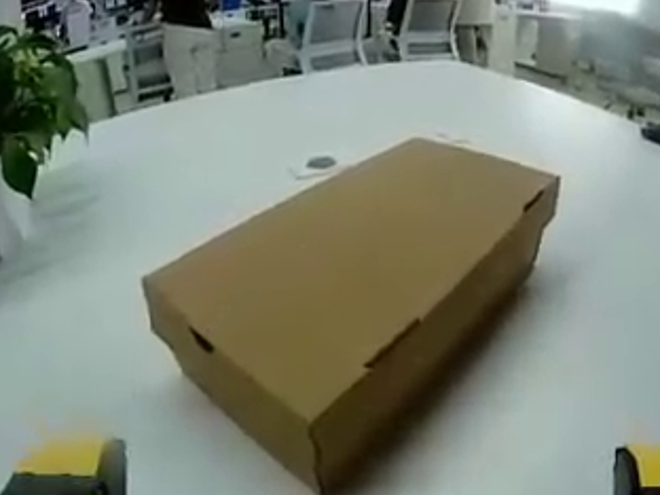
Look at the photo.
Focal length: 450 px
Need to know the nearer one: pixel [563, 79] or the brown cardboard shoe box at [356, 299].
Pixel [563, 79] and the brown cardboard shoe box at [356, 299] differ in depth, and the closer of them is the brown cardboard shoe box at [356, 299].
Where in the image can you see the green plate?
I can't tell, because I don't see any green plate.
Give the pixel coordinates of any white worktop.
[627, 305]
